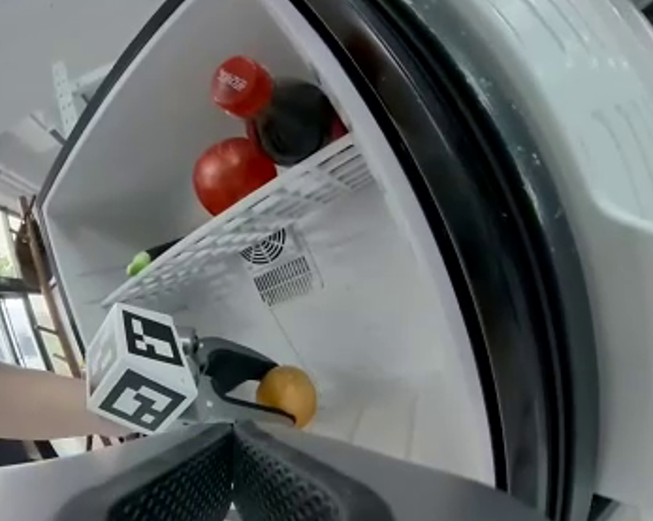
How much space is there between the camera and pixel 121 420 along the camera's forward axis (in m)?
0.157

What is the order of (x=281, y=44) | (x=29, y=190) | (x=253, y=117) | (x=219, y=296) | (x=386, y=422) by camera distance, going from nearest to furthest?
(x=253, y=117), (x=281, y=44), (x=386, y=422), (x=219, y=296), (x=29, y=190)

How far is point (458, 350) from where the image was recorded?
0.479 feet

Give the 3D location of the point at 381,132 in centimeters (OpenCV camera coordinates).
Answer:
(2.9, -6.2, 14.0)

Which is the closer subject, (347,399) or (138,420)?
(138,420)

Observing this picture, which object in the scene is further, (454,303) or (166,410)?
(166,410)

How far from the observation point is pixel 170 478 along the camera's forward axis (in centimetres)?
5.6

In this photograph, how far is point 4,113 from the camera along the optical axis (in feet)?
2.914

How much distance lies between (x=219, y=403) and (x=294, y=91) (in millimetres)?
248

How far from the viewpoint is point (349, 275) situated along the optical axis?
36.3cm

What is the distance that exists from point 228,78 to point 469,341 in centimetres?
17.2

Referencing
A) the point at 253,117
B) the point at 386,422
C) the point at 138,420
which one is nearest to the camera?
the point at 253,117

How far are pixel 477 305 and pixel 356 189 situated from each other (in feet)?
0.826

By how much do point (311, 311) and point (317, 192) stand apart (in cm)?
17.8

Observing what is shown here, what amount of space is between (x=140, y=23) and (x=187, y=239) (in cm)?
193.3

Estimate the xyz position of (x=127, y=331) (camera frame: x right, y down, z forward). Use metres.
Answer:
(-0.142, 0.052, 0.167)

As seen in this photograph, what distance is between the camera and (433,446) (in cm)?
22.2

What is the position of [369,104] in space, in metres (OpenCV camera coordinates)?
(0.025, -0.077, 0.140)

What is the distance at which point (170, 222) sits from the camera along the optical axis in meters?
0.418

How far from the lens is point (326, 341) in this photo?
1.250ft

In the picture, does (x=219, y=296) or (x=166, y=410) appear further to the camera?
(x=219, y=296)

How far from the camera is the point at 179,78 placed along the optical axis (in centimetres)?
21.8

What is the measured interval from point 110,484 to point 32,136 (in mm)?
5565
